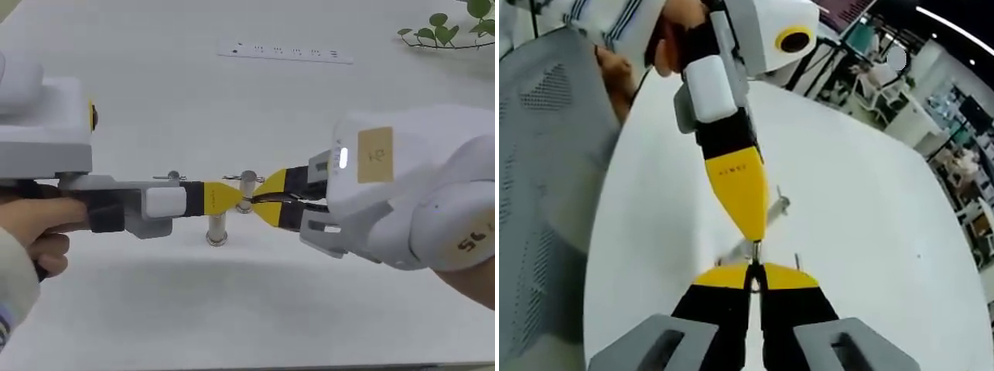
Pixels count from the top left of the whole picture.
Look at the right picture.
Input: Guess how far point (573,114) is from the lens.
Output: 0.192 m
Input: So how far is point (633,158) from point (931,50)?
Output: 6.426 m
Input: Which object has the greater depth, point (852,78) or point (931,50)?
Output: Point (931,50)
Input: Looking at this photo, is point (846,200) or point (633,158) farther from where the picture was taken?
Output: Point (846,200)
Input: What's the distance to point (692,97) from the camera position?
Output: 0.102 m
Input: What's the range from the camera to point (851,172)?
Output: 0.460 m
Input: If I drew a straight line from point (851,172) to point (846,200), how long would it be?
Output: 0.097 m
